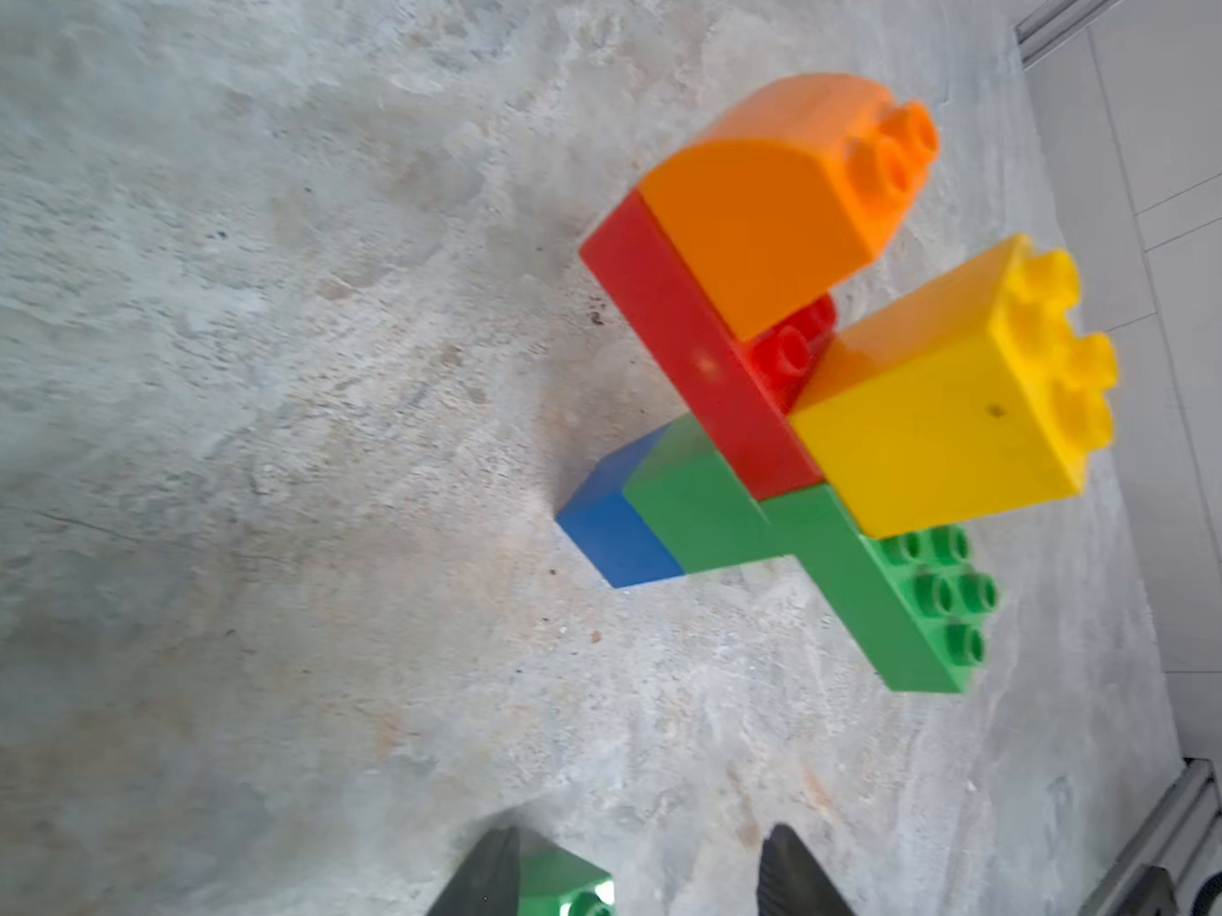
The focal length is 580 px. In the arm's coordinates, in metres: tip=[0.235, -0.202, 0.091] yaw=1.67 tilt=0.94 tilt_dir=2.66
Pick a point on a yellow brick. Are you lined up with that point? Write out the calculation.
Yellow brick: pixel (951, 416)
Where the gripper would land if lowered vertically: (463, 787)
Error right in the image ≈ 0.031 m
Error up in the image ≈ 0.063 m
Image right, in the arm's axes = (cos(yaw), sin(yaw)) = (cos(1.67), sin(1.67)) = (-0.099, 0.995)
Image up, in the arm's axes = (-sin(yaw), cos(yaw)) = (-0.995, -0.099)
Move = error right · image right + error up · image up = 0.031 · (-0.099, 0.995) + 0.063 · (-0.995, -0.099) = (-0.066, 0.025) m
New position = tip + move = (0.235, -0.202) + (-0.066, 0.025) = (0.169, -0.177) m
Distance to move = √((-0.066)² + 0.025²) = 0.071 m
Lined up (within 0.02 m)? 0.071 ≥ 0.02, so no
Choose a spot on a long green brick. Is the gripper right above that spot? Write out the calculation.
Long green brick: pixel (904, 590)
Where the gripper would land if lowered vertically: (463, 787)
Error right in the image ≈ 0.059 m
Error up in the image ≈ 0.042 m
Image right, in the arm's axes = (cos(yaw), sin(yaw)) = (cos(1.67), sin(1.67)) = (-0.099, 0.995)
Image up, in the arm's axes = (-sin(yaw), cos(yaw)) = (-0.995, -0.099)
Move = error right · image right + error up · image up = 0.059 · (-0.099, 0.995) + 0.042 · (-0.995, -0.099) = (-0.048, 0.055) m
New position = tip + move = (0.235, -0.202) + (-0.048, 0.055) = (0.187, -0.147) m
Distance to move = √((-0.048)² + 0.055²) = 0.073 m
Lined up (within 0.02 m)? 0.073 ≥ 0.02, so no
